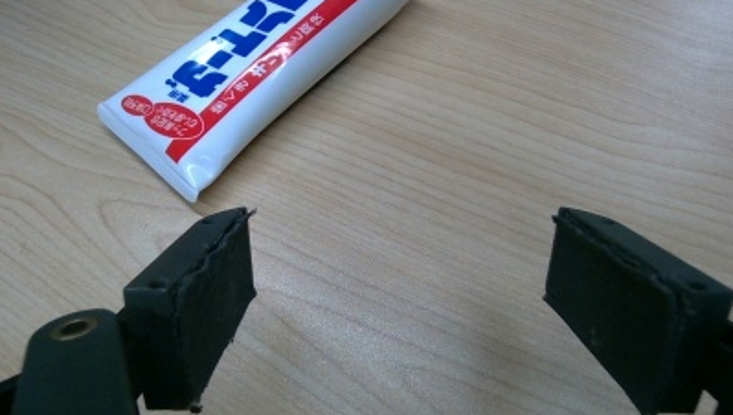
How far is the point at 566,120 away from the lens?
16.2 centimetres

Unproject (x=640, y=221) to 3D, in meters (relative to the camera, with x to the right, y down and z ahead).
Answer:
(0.095, 0.005, 0.138)

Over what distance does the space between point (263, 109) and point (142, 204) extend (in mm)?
55

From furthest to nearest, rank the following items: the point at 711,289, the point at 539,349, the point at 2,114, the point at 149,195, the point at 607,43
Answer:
the point at 607,43
the point at 2,114
the point at 149,195
the point at 539,349
the point at 711,289

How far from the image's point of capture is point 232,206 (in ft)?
0.460

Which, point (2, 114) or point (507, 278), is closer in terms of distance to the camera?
point (507, 278)

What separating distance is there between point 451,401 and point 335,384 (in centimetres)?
3.2

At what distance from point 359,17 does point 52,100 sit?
0.134 meters

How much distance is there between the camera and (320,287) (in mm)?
125

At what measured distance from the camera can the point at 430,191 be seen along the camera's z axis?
0.144 metres

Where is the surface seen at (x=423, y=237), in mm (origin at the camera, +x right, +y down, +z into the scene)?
(19, 10, 134)

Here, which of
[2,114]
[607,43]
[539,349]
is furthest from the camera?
[607,43]

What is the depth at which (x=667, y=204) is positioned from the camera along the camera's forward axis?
141 mm

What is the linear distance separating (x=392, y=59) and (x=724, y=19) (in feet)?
0.555

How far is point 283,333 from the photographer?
0.386ft

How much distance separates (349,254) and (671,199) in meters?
0.117

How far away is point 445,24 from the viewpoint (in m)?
0.194

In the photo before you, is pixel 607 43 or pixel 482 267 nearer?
pixel 482 267

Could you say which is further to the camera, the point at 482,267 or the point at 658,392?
the point at 482,267

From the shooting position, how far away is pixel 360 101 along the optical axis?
0.166 meters

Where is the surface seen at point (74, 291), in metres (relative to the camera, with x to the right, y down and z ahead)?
(-0.092, 0.026, 0.124)

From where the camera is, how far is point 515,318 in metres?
0.120

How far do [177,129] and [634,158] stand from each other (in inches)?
6.65
